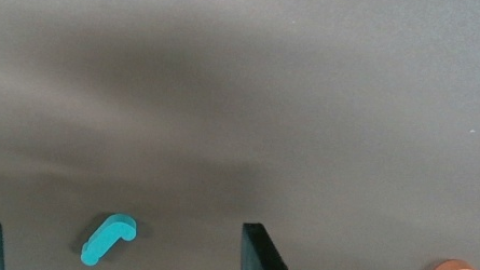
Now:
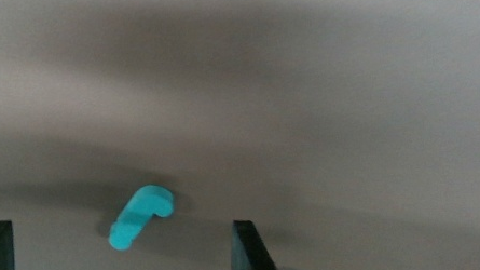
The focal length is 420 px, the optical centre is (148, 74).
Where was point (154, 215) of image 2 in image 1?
[120, 238]
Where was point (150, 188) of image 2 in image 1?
[117, 216]
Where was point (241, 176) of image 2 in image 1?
[194, 211]
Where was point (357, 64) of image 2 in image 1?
[291, 129]
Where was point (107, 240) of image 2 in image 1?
[79, 256]
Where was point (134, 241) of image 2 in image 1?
[102, 259]
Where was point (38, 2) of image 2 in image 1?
[43, 57]
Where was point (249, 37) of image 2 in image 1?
[211, 101]
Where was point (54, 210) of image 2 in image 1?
[35, 228]
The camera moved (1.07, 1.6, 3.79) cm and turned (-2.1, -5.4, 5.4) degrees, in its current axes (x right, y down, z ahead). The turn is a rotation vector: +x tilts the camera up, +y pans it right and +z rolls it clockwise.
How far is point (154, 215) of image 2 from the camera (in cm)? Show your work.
In image 1: (120, 238)
Lens distortion: small
Without the rotation = (120, 238) rotated by (2.1, 5.4, -5.4) degrees = (174, 221)
Disparity in x = 174 - 154 = 20 px
Pixels from centre = 174 - 148 = 26 px
Depth = (focal length · move right - pixels from centre · move ahead) / disparity = (420 · 1.07 - 26 · 3.79) / 20 = (449.4 - 98.54) / 20 = 350.86 / 20 = 17.5 cm
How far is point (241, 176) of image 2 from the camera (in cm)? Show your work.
In image 1: (194, 211)
Lens distortion: small
Without the rotation = (194, 211) rotated by (2.1, 5.4, -5.4) degrees = (246, 189)
Disparity in y = 189 - 176 = 13 px
Pixels from centre = 189 - 74 = 115 px
Depth = (focal length · move down - pixels from centre · move ahead) / disparity = (420 · 1.6 - 115 · 3.79) / 13 = (672 - 435.85) / 13 = 236.15 / 13 = 18.2 cm
